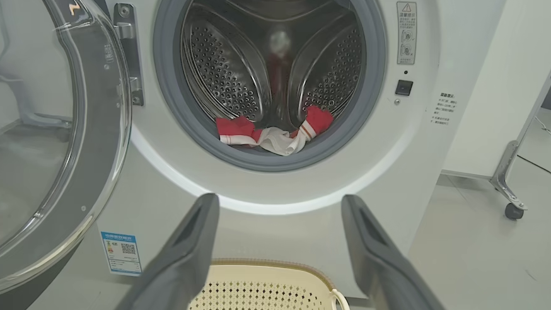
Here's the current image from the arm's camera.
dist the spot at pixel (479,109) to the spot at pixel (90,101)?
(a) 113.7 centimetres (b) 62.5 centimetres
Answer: (a)
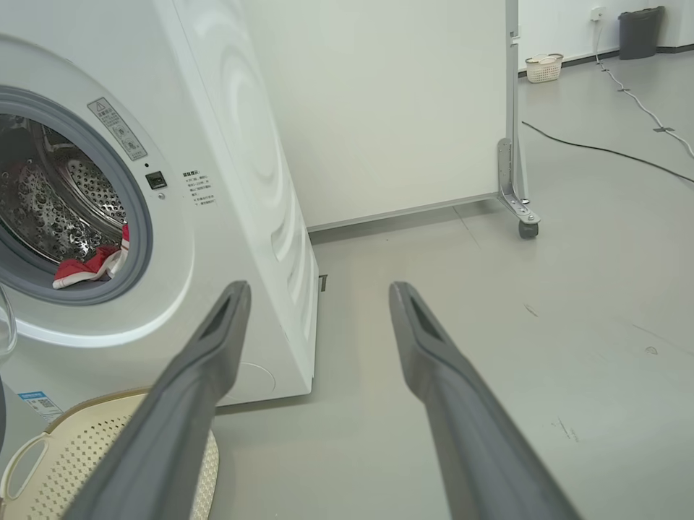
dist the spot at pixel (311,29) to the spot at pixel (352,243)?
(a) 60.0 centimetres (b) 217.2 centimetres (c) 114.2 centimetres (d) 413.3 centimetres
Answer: (a)
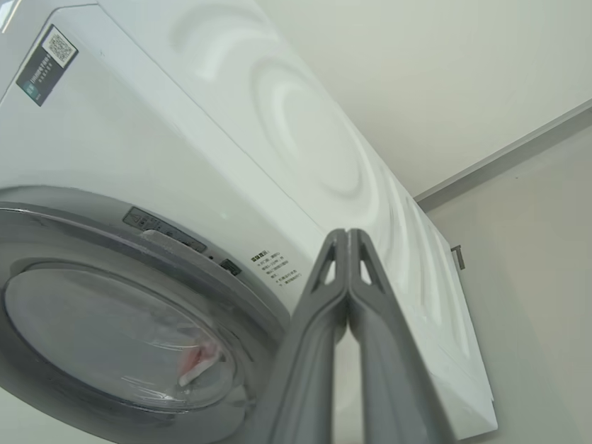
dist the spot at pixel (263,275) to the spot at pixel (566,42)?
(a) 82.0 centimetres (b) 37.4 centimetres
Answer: (a)
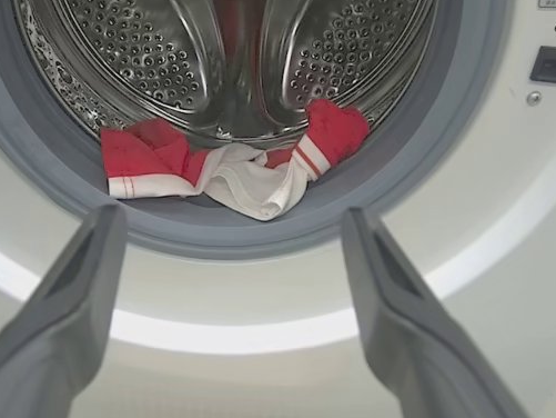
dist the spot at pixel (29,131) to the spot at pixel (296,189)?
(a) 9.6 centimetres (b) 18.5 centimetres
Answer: (b)
